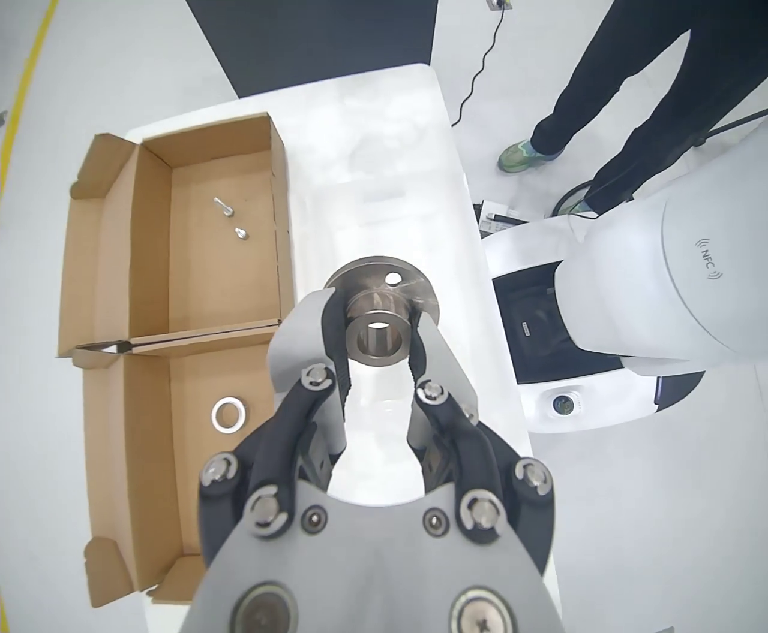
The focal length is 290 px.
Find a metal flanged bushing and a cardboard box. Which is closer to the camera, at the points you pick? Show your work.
Metal flanged bushing: at (382, 291), depth: about 13.8 cm
Cardboard box: at (174, 309), depth: about 44.1 cm
Depths: 13.8 < 44.1
Closer: metal flanged bushing
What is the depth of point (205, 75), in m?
1.374
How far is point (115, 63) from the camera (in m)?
1.430
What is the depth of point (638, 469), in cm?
96.5
